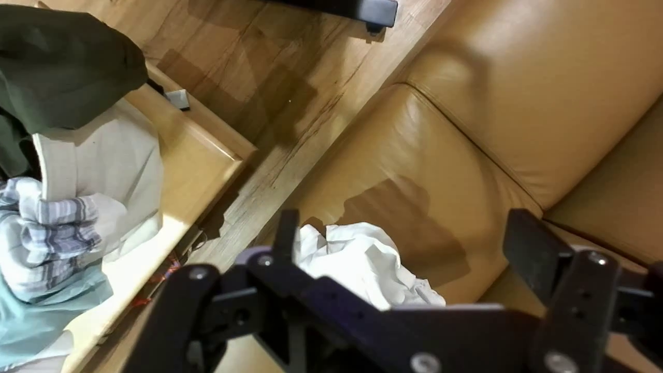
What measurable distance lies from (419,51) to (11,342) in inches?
37.22

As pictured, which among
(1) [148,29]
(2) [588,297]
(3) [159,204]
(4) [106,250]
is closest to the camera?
(2) [588,297]

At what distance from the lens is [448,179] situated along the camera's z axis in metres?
0.869

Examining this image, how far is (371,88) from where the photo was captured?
128.2cm

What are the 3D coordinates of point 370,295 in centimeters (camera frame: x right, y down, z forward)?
(6.4, 19.0, 66.8)

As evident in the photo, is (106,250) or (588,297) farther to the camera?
(106,250)

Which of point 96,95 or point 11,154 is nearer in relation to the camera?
point 96,95

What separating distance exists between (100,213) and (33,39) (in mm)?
229

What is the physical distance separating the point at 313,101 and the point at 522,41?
0.651 m

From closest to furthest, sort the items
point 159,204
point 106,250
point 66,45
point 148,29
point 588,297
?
point 588,297, point 66,45, point 106,250, point 159,204, point 148,29

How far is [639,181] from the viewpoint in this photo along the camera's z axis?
0.863 meters

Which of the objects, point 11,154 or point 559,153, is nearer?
point 11,154

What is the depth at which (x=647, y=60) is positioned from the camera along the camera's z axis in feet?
2.853

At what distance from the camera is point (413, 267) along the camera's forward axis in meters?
0.893

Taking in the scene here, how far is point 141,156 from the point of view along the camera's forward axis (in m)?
0.697

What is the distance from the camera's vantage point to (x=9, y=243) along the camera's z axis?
18.02 inches

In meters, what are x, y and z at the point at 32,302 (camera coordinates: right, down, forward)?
(-0.381, 0.146, 0.482)

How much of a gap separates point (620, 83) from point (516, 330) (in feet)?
3.400

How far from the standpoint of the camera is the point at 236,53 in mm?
1227

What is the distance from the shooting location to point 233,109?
1.256 m

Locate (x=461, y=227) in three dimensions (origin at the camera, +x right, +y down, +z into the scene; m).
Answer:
(0.299, 0.094, 0.890)

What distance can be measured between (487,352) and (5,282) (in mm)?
584

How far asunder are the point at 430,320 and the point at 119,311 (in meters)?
0.968
